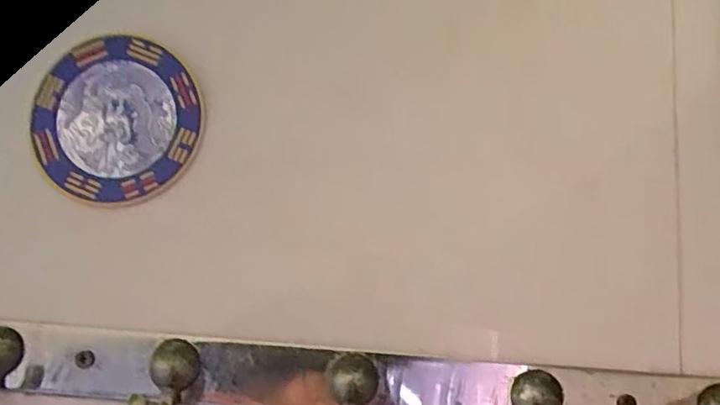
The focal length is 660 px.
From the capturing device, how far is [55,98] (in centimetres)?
29.8

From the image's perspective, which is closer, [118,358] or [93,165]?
[93,165]

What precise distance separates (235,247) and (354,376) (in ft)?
0.348

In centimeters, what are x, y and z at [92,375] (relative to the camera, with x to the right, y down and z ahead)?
(-14.3, 9.3, 35.2)

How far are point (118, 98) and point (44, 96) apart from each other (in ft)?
0.108

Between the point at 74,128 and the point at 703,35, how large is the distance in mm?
287

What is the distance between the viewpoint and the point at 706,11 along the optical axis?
0.300 meters

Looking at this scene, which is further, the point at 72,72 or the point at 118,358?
the point at 118,358

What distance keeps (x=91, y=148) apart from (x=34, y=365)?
10.0cm

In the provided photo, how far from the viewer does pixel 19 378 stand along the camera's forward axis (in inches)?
11.21

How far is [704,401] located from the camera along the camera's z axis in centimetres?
26.2

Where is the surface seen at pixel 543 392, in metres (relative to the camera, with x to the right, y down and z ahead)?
(0.072, 0.075, 0.259)

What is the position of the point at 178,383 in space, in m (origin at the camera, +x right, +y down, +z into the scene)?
(-0.074, 0.074, 0.268)

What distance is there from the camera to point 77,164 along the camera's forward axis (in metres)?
0.290

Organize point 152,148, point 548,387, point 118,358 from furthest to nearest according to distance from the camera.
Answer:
1. point 118,358
2. point 152,148
3. point 548,387

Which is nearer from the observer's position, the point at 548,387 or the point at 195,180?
the point at 548,387

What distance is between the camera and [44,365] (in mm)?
302

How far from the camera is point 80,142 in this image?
0.293m

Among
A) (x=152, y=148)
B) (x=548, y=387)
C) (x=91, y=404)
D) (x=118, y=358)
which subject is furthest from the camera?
(x=118, y=358)

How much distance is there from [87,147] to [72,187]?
0.76 inches

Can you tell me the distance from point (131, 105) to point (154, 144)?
0.070 feet

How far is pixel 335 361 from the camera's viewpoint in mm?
268

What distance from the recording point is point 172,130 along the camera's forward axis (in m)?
0.293
